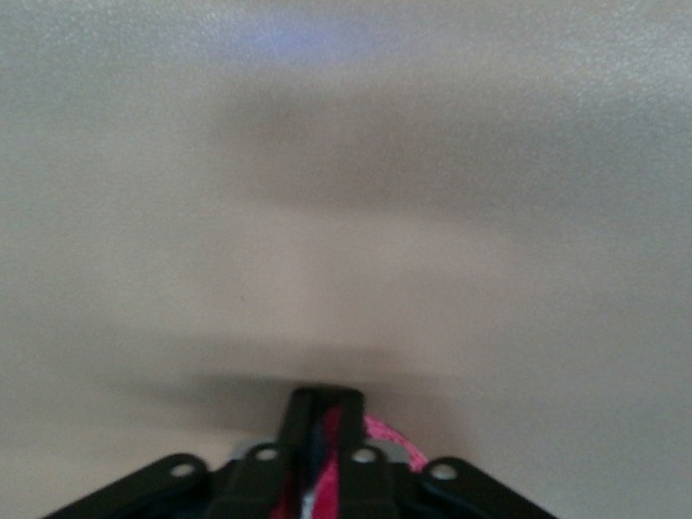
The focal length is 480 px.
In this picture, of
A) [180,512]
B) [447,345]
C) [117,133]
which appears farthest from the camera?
[447,345]

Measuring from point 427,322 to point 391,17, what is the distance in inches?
3.36

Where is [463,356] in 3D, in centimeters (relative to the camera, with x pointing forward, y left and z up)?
(15.0, -3.7, -3.1)

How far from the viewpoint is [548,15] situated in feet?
0.371

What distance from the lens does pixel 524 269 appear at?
13.8 cm

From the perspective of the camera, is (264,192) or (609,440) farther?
(609,440)

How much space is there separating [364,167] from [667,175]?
8.4 centimetres

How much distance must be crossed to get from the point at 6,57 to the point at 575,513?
0.753ft

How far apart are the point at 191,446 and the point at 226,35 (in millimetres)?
132

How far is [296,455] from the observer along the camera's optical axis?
0.126 m

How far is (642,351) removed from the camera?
0.148 meters

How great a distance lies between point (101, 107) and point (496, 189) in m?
0.107

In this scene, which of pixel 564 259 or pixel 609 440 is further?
pixel 609 440

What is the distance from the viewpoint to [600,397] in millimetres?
155

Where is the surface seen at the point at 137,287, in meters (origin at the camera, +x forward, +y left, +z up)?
(0.144, 0.062, -0.008)

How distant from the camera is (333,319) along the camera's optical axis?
14.6 cm

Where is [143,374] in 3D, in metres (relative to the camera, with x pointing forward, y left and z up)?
(0.156, 0.065, -0.037)

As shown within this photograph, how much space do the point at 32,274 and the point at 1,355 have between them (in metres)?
0.033

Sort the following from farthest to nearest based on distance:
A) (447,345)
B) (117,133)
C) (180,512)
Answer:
(447,345) → (117,133) → (180,512)

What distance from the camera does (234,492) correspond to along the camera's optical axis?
0.336 feet

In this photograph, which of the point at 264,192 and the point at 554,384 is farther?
the point at 554,384

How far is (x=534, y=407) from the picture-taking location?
0.157 m

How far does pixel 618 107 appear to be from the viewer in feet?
0.396
